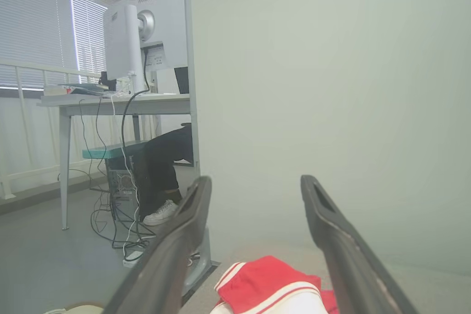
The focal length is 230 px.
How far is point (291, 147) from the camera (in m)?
0.76
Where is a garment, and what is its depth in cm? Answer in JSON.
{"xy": [264, 284], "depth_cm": 31.2}
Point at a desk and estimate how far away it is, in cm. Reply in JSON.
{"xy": [103, 103], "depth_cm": 105.8}
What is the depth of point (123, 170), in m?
1.41
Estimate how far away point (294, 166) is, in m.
0.77
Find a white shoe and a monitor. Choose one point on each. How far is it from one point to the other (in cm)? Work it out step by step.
White shoe: pixel (160, 213), depth ≈ 154.3 cm
Monitor: pixel (124, 41), depth ≈ 106.6 cm
Difference in the image plane ≈ 93.5 cm
Depth difference = 154.3 - 106.6 = 47.7 cm
Straight-line distance = √(difference in the image plane² + depth difference²) = √(93.5² + 47.7²) = 105.0 cm
